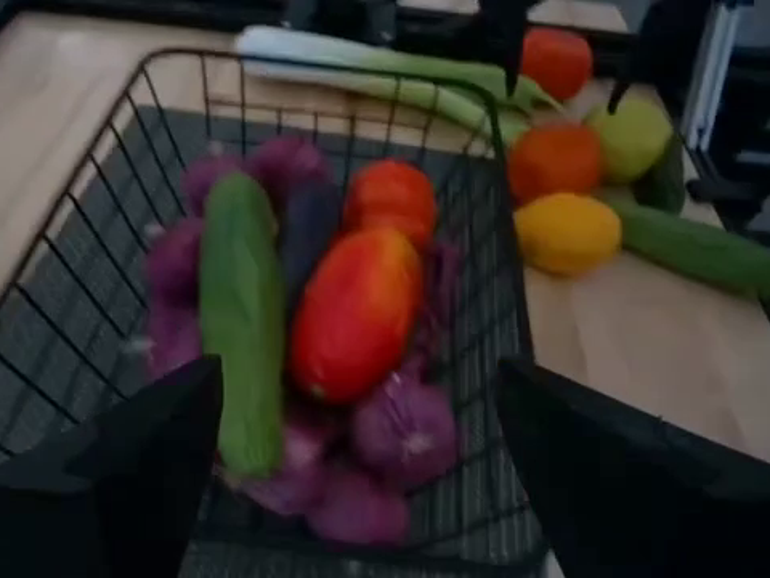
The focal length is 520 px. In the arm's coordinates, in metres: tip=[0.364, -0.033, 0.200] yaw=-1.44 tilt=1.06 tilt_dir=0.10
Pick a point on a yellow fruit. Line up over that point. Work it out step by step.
Yellow fruit: pixel (568, 225)
Going straight down, the gripper lands: below the picture
Offset right in the picture ≈ 0.176 m
Offset up in the picture ≈ 0.224 m
Picture right, in the arm's axes = (cos(yaw), sin(yaw)) = (cos(-1.44), sin(-1.44)) = (0.130, -0.991)
Picture up, in the arm's axes = (-sin(yaw), cos(yaw)) = (0.991, 0.130)
Move = offset right × picture right + offset up × picture up = 0.176 × (0.130, -0.991) + 0.224 × (0.991, 0.130) = (0.245, -0.145) m
Goal = tip + move = (0.364, -0.033) + (0.245, -0.145) = (0.609, -0.178) m
Distance to move = √(0.245² + (-0.145)²) = 0.285 m
Lined up to begin with (within 0.02 m)? 0.285 ≥ 0.02, so no
